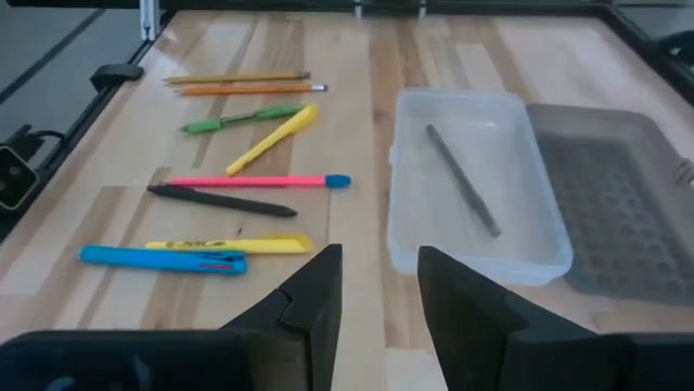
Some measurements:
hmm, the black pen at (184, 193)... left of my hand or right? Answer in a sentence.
With respect to the fingers, the black pen at (184, 193) is located on the left.

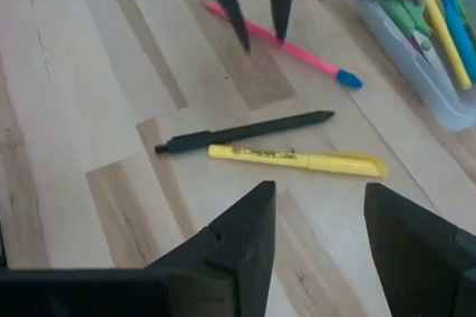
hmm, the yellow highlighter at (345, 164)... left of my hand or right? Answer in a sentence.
With respect to the fingers, the yellow highlighter at (345, 164) is located on the right.

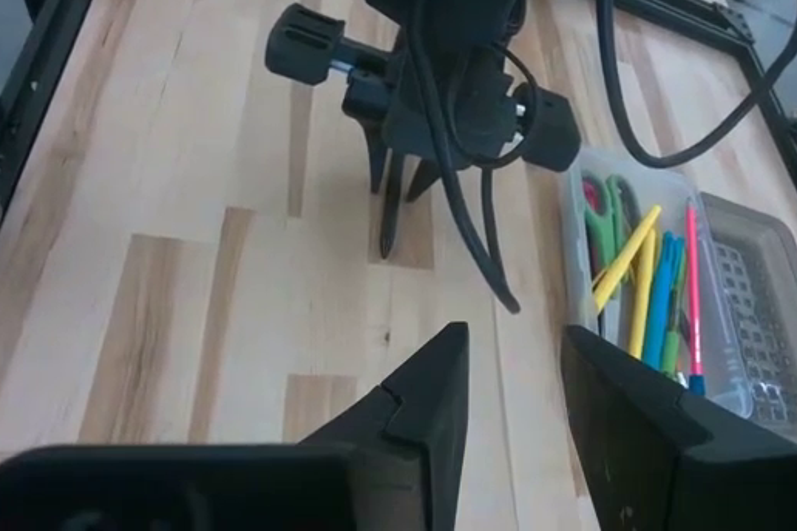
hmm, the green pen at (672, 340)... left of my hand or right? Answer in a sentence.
With respect to the fingers, the green pen at (672, 340) is located on the right.

